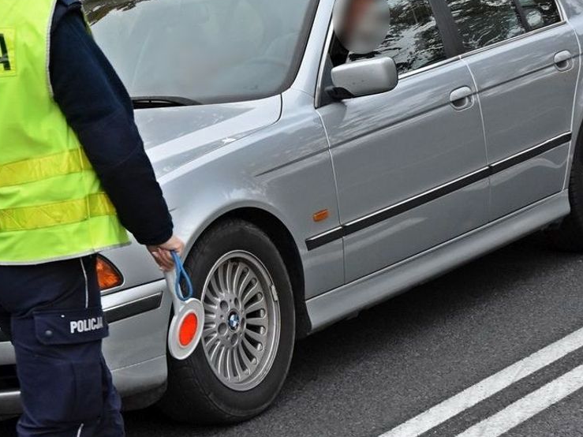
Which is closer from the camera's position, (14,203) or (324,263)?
(14,203)

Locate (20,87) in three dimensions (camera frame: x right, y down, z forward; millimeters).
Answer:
(-632, -307, 3263)

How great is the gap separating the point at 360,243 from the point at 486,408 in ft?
2.97

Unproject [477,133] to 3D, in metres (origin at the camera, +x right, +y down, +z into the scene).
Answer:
(0.82, -0.37, 6.12)

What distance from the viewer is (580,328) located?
229 inches

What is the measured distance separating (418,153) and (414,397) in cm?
112

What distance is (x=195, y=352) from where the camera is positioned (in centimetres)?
481

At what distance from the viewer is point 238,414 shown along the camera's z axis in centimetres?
499

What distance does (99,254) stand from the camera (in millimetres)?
4518

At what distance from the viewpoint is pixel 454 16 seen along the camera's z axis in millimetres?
6325

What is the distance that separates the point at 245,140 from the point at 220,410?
0.98 metres

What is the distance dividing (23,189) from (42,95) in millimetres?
232

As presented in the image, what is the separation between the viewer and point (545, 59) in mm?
6630

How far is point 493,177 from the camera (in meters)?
6.22

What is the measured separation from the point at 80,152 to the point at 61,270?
11.5 inches

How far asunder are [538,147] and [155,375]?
263cm

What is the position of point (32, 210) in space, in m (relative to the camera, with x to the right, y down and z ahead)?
(-0.62, -0.02, 3.33)

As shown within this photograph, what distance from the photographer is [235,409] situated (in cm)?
497

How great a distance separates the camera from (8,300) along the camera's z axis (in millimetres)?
3398

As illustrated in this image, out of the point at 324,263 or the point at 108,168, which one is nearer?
the point at 108,168

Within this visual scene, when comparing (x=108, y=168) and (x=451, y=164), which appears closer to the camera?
(x=108, y=168)
